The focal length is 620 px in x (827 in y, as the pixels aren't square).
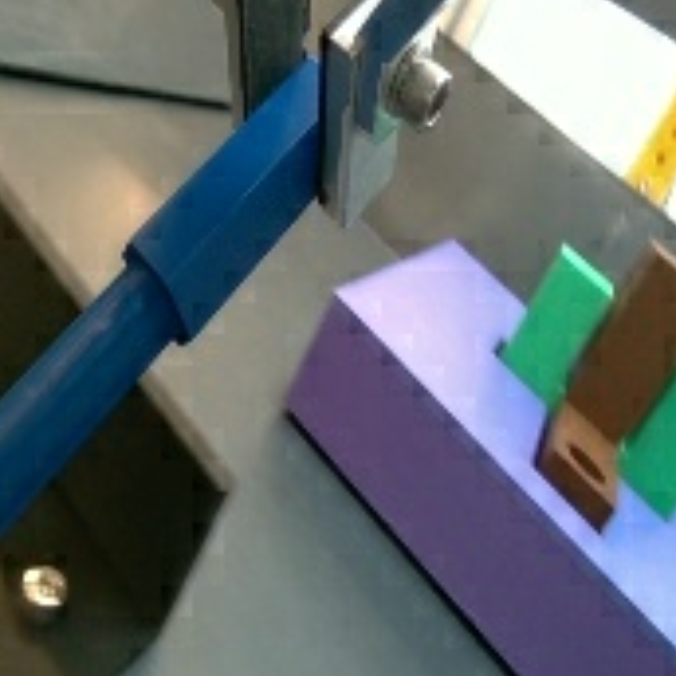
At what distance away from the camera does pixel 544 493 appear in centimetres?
26.5

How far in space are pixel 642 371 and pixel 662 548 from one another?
0.061 meters

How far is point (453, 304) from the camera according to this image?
369 millimetres

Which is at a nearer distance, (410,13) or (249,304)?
(410,13)

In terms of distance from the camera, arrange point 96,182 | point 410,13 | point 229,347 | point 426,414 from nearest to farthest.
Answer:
point 410,13 < point 426,414 < point 229,347 < point 96,182

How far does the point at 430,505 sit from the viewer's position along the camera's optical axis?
271mm

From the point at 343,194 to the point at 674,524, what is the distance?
27.5cm

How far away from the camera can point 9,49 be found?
0.347 m

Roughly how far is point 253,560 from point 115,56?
1.075 feet

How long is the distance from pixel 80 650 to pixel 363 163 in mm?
116

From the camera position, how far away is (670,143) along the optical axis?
0.548 m

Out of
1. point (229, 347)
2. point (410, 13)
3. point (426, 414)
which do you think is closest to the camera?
point (410, 13)

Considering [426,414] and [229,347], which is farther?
[229,347]

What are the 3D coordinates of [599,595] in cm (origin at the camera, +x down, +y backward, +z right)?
(7.3, -24.9, 9.8)

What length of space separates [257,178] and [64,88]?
326 mm

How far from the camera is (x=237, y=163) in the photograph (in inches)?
5.15

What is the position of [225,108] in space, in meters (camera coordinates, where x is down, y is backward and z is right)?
(-0.166, -0.571, -0.107)

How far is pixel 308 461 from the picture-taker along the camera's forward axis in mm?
283

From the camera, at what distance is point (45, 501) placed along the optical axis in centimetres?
17.5

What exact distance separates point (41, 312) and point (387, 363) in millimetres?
145

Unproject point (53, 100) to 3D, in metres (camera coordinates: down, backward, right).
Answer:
(-0.114, -0.368, -0.182)

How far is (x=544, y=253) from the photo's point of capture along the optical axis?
537 millimetres

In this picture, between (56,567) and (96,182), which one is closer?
(56,567)
